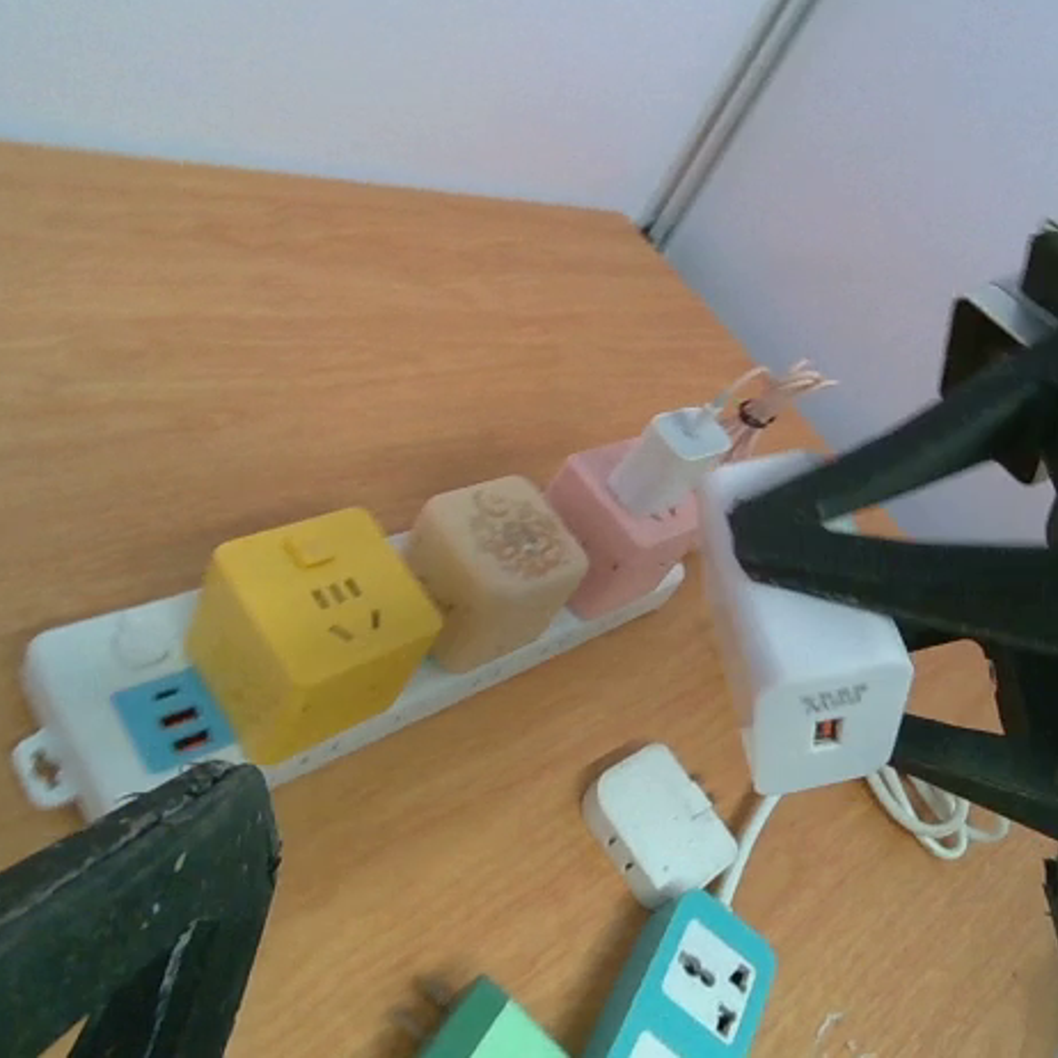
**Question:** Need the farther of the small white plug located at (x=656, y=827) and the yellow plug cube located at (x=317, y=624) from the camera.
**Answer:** small white plug

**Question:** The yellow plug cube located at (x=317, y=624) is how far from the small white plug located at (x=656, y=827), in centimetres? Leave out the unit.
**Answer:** 18.3

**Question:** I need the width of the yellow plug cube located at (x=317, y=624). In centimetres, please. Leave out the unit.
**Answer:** 7.8

